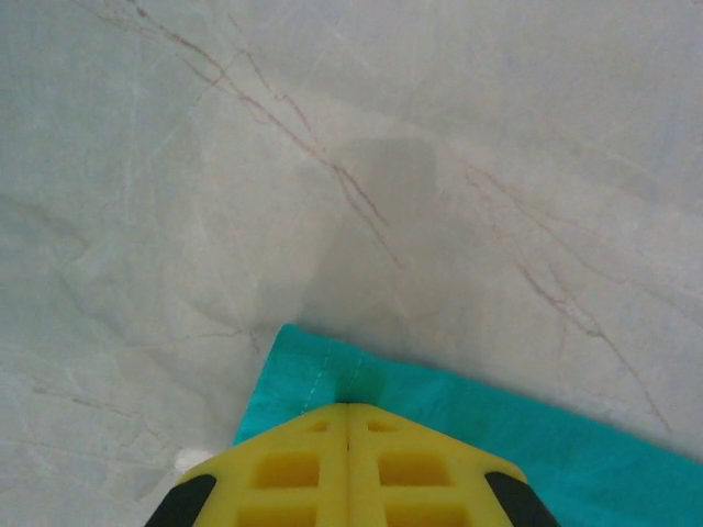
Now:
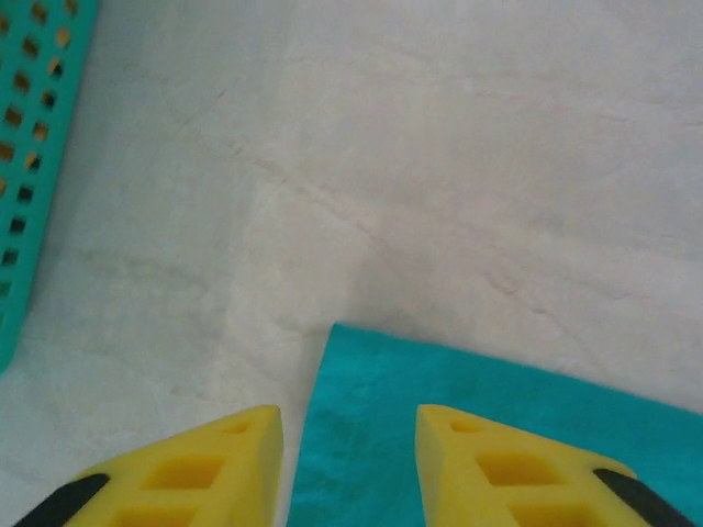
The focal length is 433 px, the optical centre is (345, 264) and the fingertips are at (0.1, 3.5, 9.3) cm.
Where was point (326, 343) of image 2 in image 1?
[271, 346]
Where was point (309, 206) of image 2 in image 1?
[258, 128]
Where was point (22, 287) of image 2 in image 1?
out of view
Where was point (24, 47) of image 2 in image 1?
out of view
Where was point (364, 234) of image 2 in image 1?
[343, 184]
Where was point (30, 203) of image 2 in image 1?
out of view
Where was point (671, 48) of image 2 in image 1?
out of view
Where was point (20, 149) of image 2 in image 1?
out of view
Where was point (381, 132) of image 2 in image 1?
[392, 9]
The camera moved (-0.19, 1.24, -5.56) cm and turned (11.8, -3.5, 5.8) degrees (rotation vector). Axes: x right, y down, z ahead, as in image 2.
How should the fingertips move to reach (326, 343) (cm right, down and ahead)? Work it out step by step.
In image 1: (271, 346)
Lens distortion: small
Without the rotation = (271, 346) rotated by (-11.8, 3.5, -5.8) degrees = (308, 449)
Disparity in y = 449 - 343 = 106 px
Pixels from centre = 449 - 264 = 185 px
Depth = (focal length × move down - pixels from centre × move ahead) / disparity = (433 × 1.24 - 185 × (-5.56)) / 106 = (536.92 - (-1028.6)) / 106 = 1565.52 / 106 = 14.8 cm
Right of the camera = (x - centre x) × depth / focal length = (326 - 345) × 14.8 / 433 = -0.6 cm
Down from the camera = (y - centre y) × depth / focal length = (343 - 264) × 14.8 / 433 = 2.7 cm
Offset = (right, down, depth) - fingertips = (-0.6, 2.7, 14.8) - (0.1, 3.5, 9.3) = (-0.7, -0.8, 5.5) cm
Is that point where the fingertips would close? no
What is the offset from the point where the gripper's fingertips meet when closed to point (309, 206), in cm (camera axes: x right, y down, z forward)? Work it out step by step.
In image 1: (258, 128)
Lens distortion: small
Without the rotation = (258, 128) rotated by (-11.8, 3.5, -5.8) degrees = (280, 230)
Disparity in x = 280 - 309 = -29 px
Pixels from centre = 280 - 345 = -65 px
Depth = (focal length × move right - pixels from centre × move ahead) / disparity = (433 × (-0.19) - (-65) × (-5.56)) / (-29) = (-82.27 - 361.4) / (-29) = -443.67 / (-29) = 15.3 cm
Right of the camera = (x - centre x) × depth / focal length = (309 - 345) × 15.3 / 433 = -1.3 cm
Down from the camera = (y - centre y) × depth / focal length = (206 - 264) × 15.3 / 433 = -2.0 cm
Offset = (right, down, depth) - fingertips = (-1.3, -2.0, 15.3) - (0.1, 3.5, 9.3) = (-1.4, -5.5, 6.0) cm
Is that point where the fingertips would close? no
